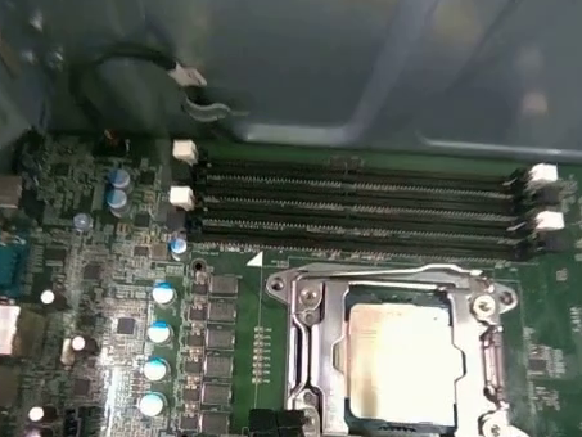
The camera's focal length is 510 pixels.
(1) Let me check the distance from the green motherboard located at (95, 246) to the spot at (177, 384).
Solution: 65 mm
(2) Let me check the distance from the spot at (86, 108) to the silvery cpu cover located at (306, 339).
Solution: 124 mm
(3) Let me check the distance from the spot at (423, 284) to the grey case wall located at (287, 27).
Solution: 112 mm
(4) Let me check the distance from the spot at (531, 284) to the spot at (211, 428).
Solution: 142 mm
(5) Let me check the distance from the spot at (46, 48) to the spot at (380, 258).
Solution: 146 mm
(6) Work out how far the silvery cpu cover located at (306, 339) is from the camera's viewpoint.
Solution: 195 mm
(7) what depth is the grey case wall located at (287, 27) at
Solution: 163 mm
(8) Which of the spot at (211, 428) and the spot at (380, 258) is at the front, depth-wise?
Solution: The spot at (211, 428)
